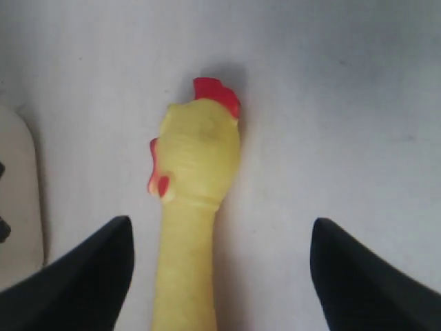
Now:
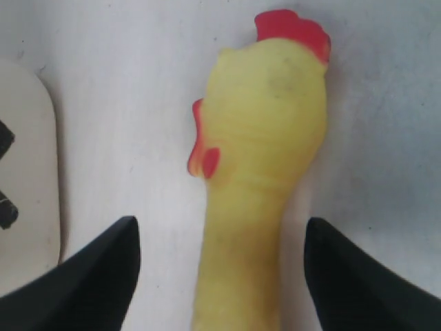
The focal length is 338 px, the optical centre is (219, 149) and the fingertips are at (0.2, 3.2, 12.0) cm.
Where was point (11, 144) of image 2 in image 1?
[2, 174]
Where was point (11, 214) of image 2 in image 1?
[5, 231]
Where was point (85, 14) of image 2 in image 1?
[60, 64]
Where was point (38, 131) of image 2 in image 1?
[22, 161]
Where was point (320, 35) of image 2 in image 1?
[233, 100]
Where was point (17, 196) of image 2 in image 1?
[9, 216]
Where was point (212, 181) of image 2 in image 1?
[164, 199]
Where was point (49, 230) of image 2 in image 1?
[35, 243]
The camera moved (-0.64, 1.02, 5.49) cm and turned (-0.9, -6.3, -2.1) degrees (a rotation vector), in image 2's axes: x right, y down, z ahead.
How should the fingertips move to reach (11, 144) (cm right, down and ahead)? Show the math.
Match in image 1: (2, 174)
Lens distortion: small
With the camera's turn undone = (2, 174) rotated by (0.9, 6.3, 2.1) degrees = (51, 160)
Disparity in x = 51 - 11 = 40 px
Pixels from centre = 51 - 219 = -168 px
Depth = (focal length · move right - pixels from centre · move ahead) / disparity = (338 · (-0.64) - (-168) · 5.49) / 40 = (-216.32 - (-922.32)) / 40 = 706 / 40 = 17.6 cm
Right of the camera = (x - centre x) · depth / focal length = (11 - 219) · 17.6 / 338 = -10.8 cm
Down from the camera = (y - centre y) · depth / focal length = (144 - 149) · 17.6 / 338 = -0.3 cm
From the fingertips = (right, down, depth) - fingertips = (-10.8, -0.3, 17.6) - (0.2, 3.2, 12.0) = (-11.0, -3.5, 5.6) cm
Would the fingertips close on that exact spot? no
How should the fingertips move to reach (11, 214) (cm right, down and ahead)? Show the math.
Match in image 1: (5, 231)
Lens distortion: small
With the camera's turn undone = (5, 231) rotated by (0.9, 6.3, 2.1) degrees = (52, 214)
Disparity in x = 52 - 11 = 41 px
Pixels from centre = 52 - 219 = -167 px
Depth = (focal length · move right - pixels from centre · move ahead) / disparity = (338 · (-0.64) - (-167) · 5.49) / 41 = (-216.32 - (-916.83)) / 41 = 700.51 / 41 = 17.1 cm
Right of the camera ≈ -10.4 cm
Down from the camera ≈ 3.2 cm
From the fingertips = (right, down, depth) - fingertips = (-10.4, 3.2, 17.1) - (0.2, 3.2, 12.0) = (-10.6, 0.0, 5.1) cm
Would the fingertips close on that exact spot? no
